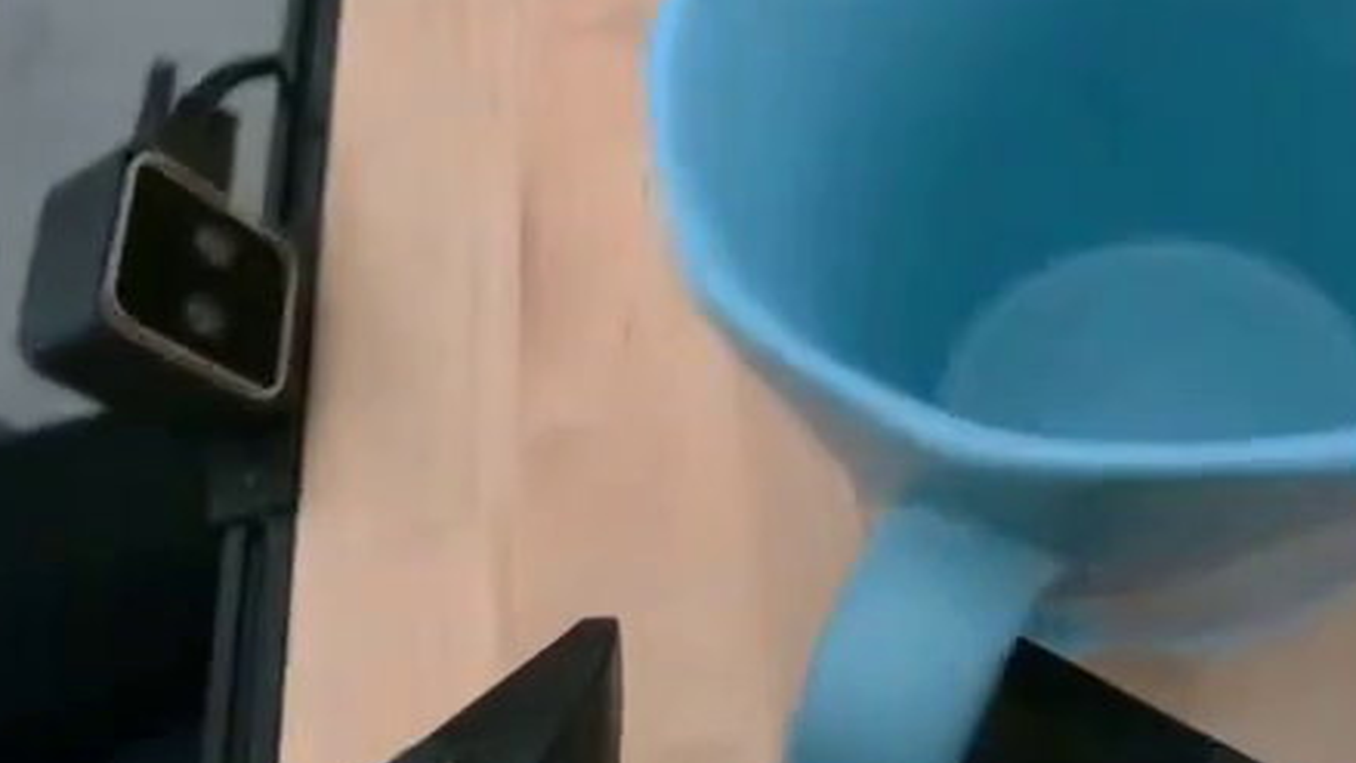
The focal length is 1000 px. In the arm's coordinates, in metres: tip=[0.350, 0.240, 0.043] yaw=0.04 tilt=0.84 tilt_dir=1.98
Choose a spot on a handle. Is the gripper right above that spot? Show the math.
Handle: pixel (888, 715)
Going straight down, the gripper lands at: (897, 725)
Gap right in the picture ≈ 0.016 m
Gap up in the picture ≈ -0.013 m
Picture right, in the arm's axes = (cos(yaw), sin(yaw)) = (cos(0.04), sin(0.04)) = (0.999, 0.040)
Picture up, in the arm's axes = (-sin(yaw), cos(yaw)) = (-0.040, 0.999)
Move = gap right · picture right + gap up · picture up = 0.016 · (0.999, 0.040) + (-0.013) · (-0.040, 0.999) = (0.017, -0.012) m
Goal = tip + move = (0.350, 0.240) + (0.017, -0.012) = (0.367, 0.228) m
Distance to move = √(0.017² + (-0.012)²) = 0.021 m
Lined up (within 0.02 m)? 0.021 ≥ 0.02, so no
